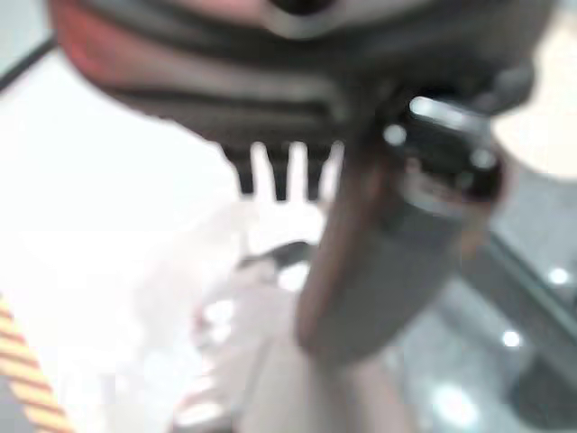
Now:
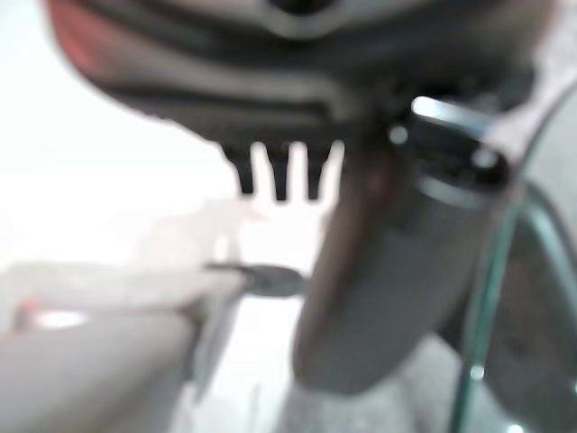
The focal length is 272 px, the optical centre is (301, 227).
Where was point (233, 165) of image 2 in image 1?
on the gripper
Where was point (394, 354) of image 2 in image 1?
on the gripper
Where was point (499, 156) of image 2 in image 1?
on the gripper
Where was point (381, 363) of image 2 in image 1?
on the gripper
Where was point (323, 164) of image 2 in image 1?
on the gripper
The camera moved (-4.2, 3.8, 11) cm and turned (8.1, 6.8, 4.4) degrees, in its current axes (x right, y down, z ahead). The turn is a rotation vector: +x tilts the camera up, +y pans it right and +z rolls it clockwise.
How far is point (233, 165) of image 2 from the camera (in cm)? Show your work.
Same point in image 1: it moves with the camera, so can't triangulate
Estimated depth ~ 14.5 cm
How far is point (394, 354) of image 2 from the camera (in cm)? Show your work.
Same point in image 1: it moves with the camera, so can't triangulate
Estimated depth ~ 7.2 cm
